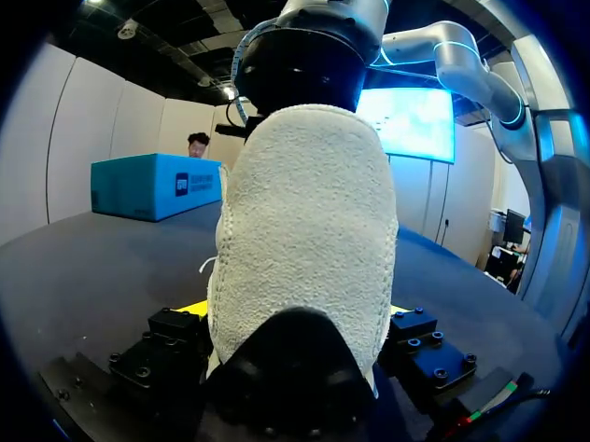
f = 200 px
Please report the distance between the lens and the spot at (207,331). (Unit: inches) 2.8
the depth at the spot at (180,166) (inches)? 15.9
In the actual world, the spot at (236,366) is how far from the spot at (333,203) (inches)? 2.1
